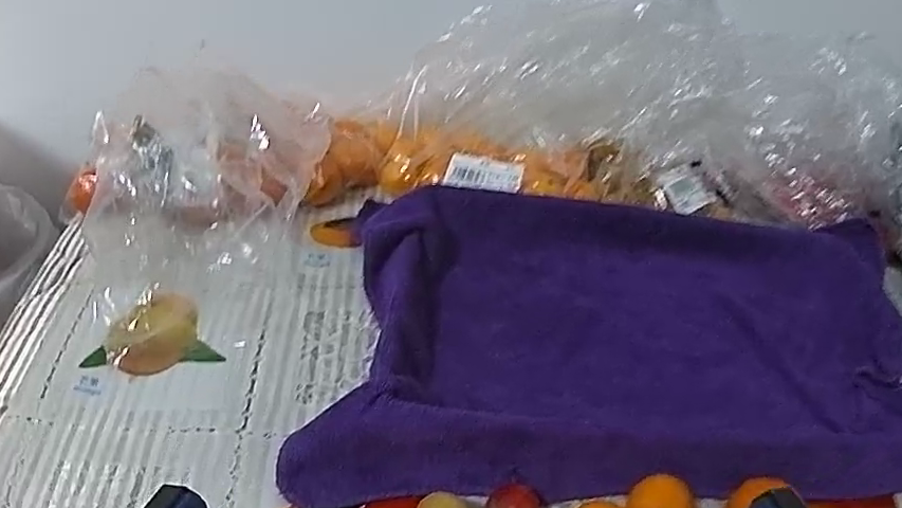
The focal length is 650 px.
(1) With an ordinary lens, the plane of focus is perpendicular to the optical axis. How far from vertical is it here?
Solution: Around 34 degrees.
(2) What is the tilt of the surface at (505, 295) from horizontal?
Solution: Around 1 degree.
